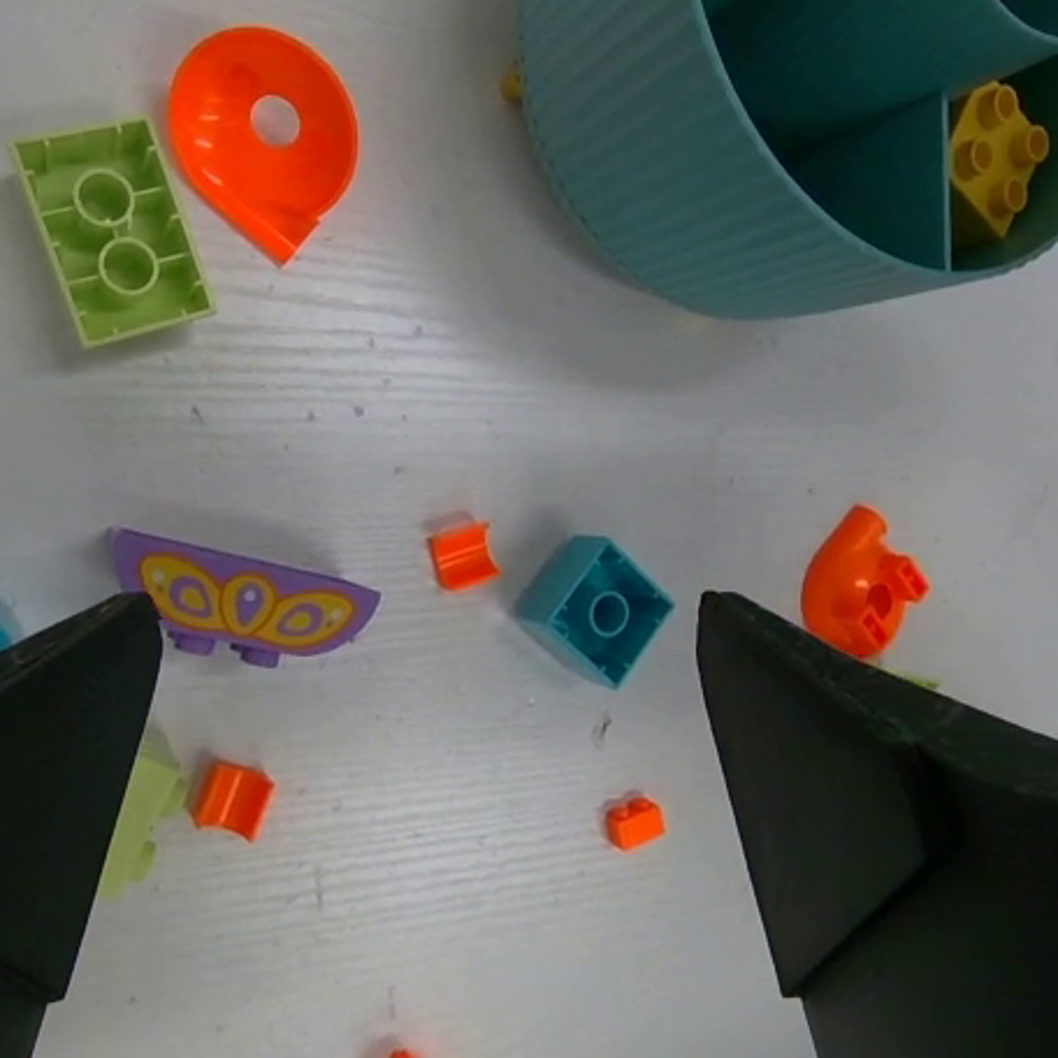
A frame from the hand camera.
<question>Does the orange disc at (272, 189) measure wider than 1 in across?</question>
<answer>yes</answer>
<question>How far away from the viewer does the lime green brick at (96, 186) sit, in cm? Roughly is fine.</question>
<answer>21 cm or so.</answer>
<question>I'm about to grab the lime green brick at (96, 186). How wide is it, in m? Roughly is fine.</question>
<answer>Close to 0.03 m.</answer>
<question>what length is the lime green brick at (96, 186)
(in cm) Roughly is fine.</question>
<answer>About 5 cm.</answer>
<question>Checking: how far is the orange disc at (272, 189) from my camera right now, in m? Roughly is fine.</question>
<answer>That's 0.23 m.</answer>
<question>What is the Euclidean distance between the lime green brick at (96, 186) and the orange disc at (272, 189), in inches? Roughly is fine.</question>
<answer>approx 2 in</answer>
